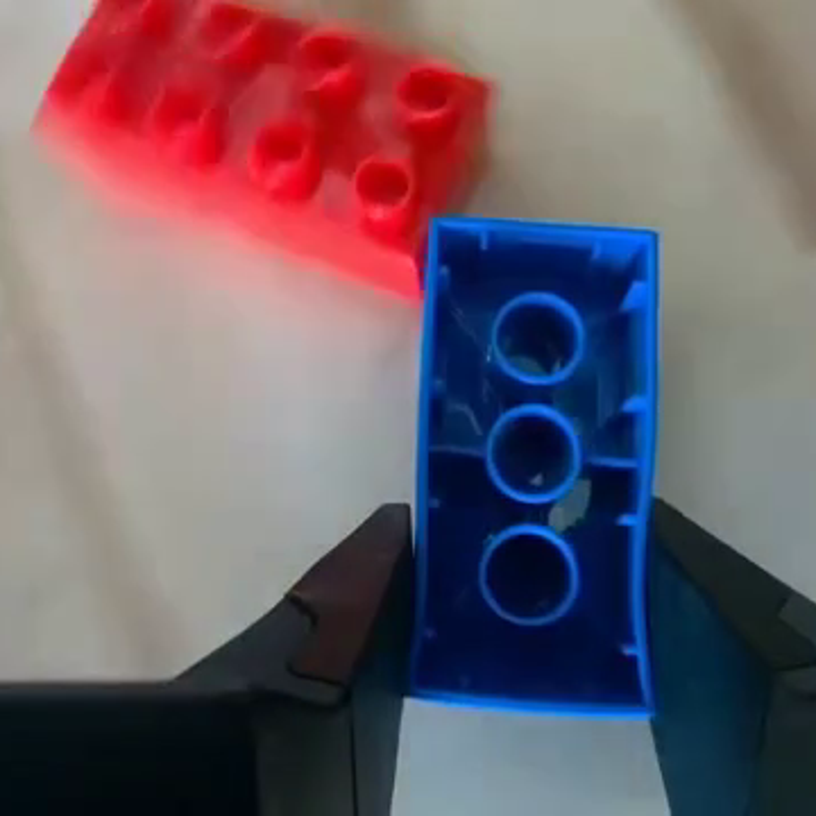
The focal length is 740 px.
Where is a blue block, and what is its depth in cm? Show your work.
Pixel: (531, 456)
Edges: (533, 710), (542, 225)
Size in pixels = √((542 - 533)² + (710 - 225)²) = 485 px
Real size ≈ 6.1 cm
Distance = focal length × real size / size in pixels = 740 × 6.1 / 485 = 9.3 cm
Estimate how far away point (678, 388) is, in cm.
11.9
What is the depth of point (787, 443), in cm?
11.7
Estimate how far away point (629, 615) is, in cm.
9.2
